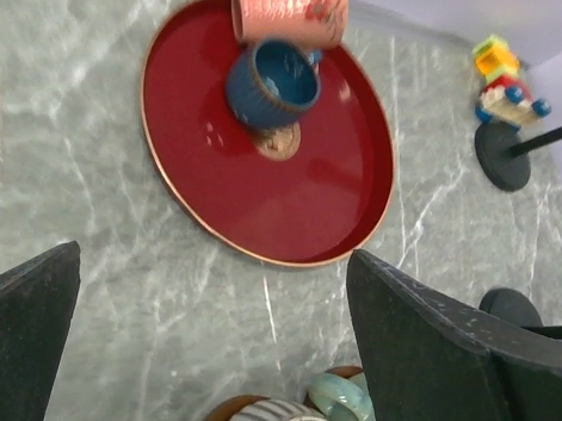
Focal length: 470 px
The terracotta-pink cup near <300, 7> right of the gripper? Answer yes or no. Yes.
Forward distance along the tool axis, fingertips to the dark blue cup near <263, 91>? Around 26.3 cm.
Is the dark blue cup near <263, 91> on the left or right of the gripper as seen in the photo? Right.
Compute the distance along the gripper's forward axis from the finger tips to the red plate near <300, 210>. Around 21.8 cm.
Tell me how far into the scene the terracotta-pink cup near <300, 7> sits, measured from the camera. Around 45.4 cm.
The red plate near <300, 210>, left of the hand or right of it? Right.
